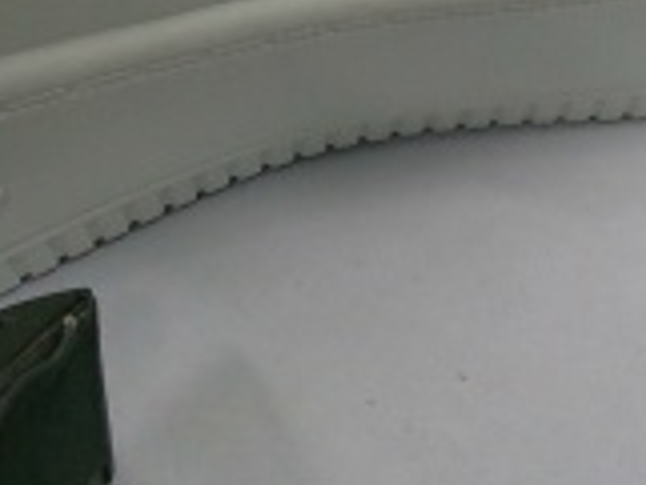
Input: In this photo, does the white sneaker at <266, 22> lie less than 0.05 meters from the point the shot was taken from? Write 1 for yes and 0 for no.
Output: 0
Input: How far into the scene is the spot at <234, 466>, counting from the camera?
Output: 0.104 meters
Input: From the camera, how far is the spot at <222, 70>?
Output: 0.112 meters
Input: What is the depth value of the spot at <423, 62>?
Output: 0.118 meters
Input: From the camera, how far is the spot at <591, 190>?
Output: 0.125 meters
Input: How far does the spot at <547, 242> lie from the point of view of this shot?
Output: 0.120 meters
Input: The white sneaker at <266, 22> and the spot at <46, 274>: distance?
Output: 0.042 meters
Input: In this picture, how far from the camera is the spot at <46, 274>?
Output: 0.115 meters
